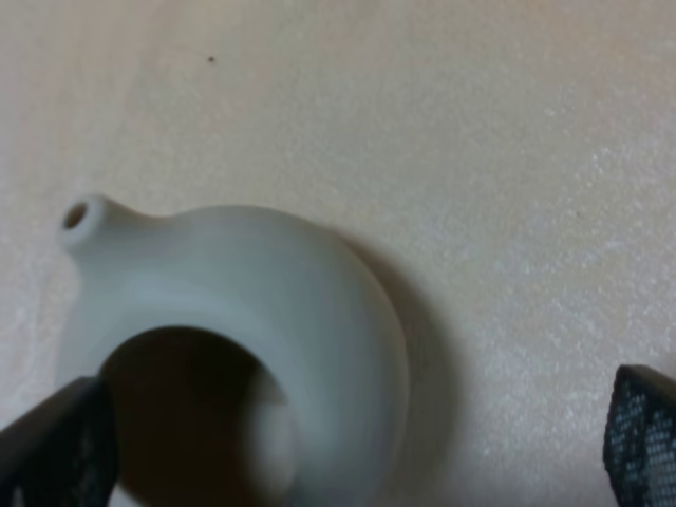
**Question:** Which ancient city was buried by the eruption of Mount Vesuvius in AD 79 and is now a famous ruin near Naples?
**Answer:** The city was Pompeii.

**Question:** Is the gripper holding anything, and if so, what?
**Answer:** No, the gripper's fingers are apart and it doesn't appear to be holding anything.

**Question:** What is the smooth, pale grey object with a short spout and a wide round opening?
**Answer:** It looks like a teapot without its lid.

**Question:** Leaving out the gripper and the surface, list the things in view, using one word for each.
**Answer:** Teapot

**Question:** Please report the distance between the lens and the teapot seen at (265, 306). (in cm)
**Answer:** About 13.1 cm.

